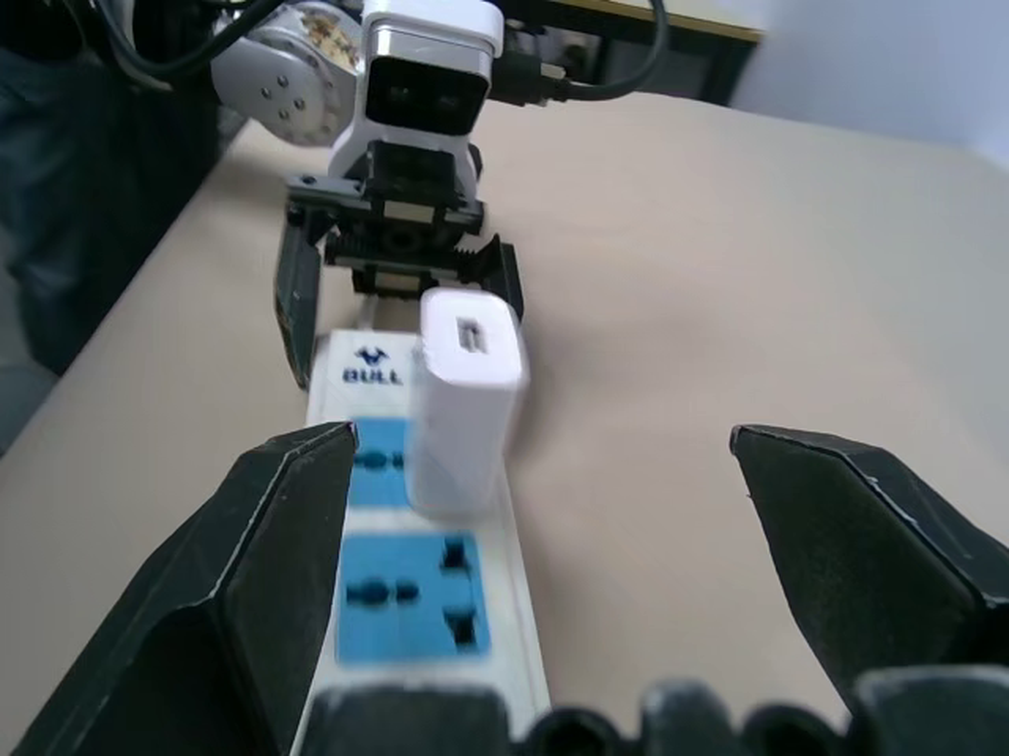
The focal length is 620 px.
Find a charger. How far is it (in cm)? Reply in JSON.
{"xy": [462, 402], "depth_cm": 14.5}
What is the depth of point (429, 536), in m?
0.162
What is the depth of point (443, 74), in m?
0.203
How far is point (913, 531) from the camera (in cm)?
6.5
